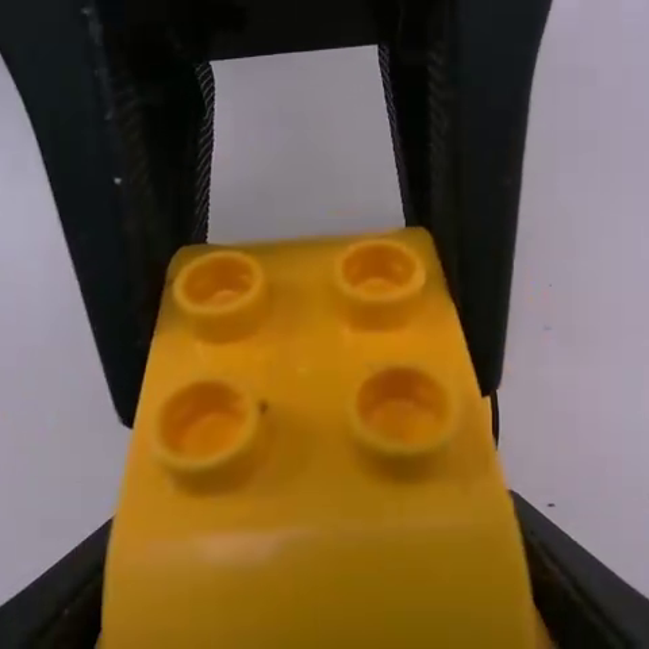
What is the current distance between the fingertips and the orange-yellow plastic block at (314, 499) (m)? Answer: Estimated at 0.051 m.
